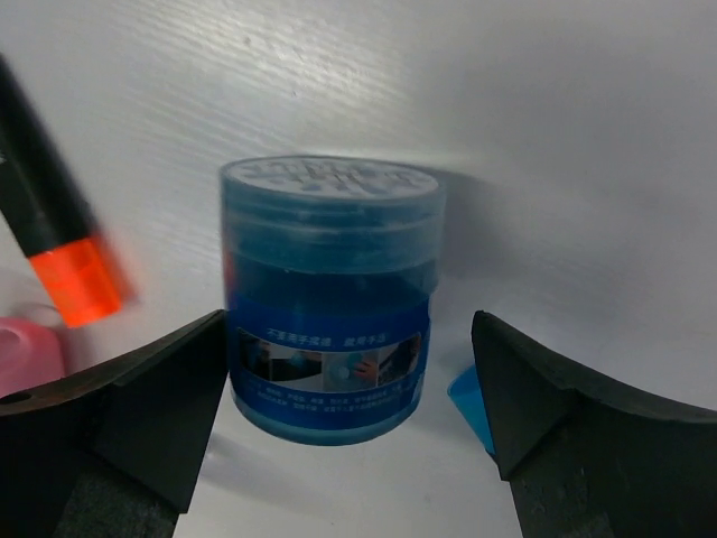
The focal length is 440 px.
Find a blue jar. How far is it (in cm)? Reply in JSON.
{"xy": [332, 238], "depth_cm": 10.5}
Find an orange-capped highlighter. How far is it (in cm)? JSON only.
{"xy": [46, 215], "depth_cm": 16.5}
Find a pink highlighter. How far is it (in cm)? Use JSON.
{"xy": [30, 358], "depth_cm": 17.7}
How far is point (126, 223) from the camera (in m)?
0.18
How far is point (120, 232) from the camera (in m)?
0.18
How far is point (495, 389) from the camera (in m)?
0.12
